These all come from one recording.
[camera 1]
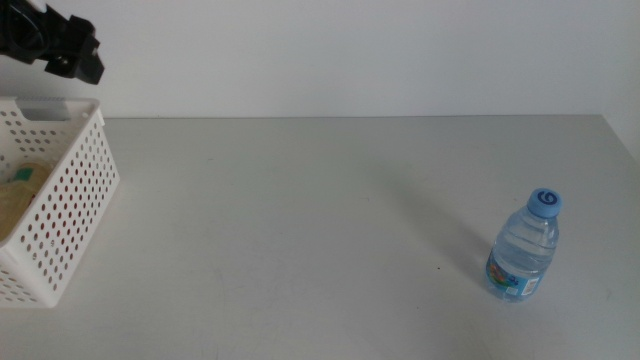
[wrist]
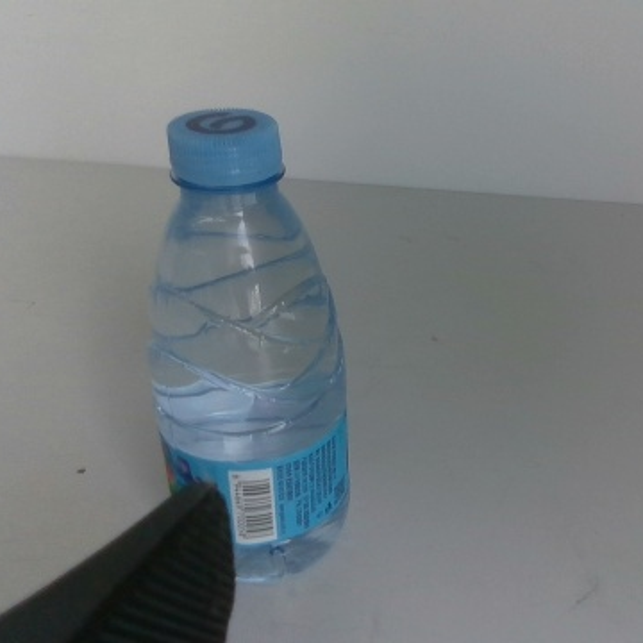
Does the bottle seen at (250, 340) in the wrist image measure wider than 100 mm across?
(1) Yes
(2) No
2
